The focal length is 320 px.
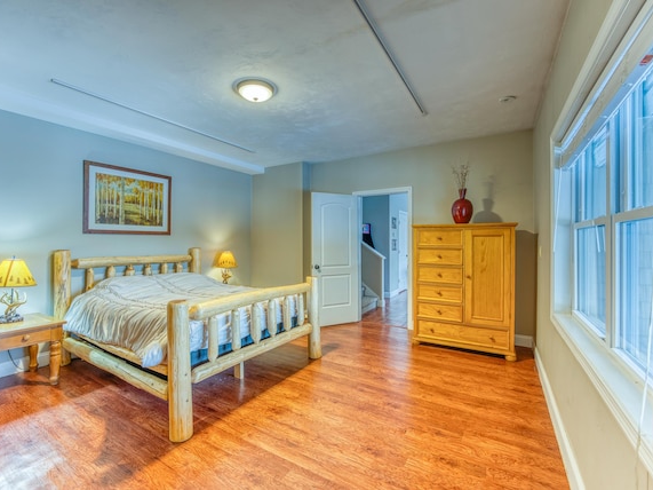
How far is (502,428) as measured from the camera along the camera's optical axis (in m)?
2.10

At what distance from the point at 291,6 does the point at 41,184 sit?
114 inches

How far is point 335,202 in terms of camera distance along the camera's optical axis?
4.66 metres

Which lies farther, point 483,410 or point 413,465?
point 483,410

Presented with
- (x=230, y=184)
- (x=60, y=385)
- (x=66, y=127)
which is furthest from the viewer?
(x=230, y=184)

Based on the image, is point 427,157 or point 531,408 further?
point 427,157

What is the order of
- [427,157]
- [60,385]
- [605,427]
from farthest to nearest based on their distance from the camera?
[427,157]
[60,385]
[605,427]

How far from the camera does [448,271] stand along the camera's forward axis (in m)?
3.55

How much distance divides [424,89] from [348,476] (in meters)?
2.74

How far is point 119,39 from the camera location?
6.34 feet

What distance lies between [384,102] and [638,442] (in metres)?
2.71

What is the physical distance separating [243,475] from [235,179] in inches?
165

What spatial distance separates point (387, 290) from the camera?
22.7 feet

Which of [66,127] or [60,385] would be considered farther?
[66,127]

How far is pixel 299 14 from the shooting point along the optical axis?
1.77 metres

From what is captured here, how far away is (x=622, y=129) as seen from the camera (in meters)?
1.31

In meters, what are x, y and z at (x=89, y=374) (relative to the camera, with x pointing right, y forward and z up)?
(-2.17, 2.85, -1.18)

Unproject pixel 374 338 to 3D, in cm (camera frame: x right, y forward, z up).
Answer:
(59, 403, -116)

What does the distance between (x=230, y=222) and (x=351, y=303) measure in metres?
2.24

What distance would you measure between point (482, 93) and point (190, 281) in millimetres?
3437

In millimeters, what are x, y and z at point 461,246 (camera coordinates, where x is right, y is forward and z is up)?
(1425, 3483, -17)

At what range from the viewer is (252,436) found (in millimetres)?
1971

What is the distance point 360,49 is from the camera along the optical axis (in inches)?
82.9
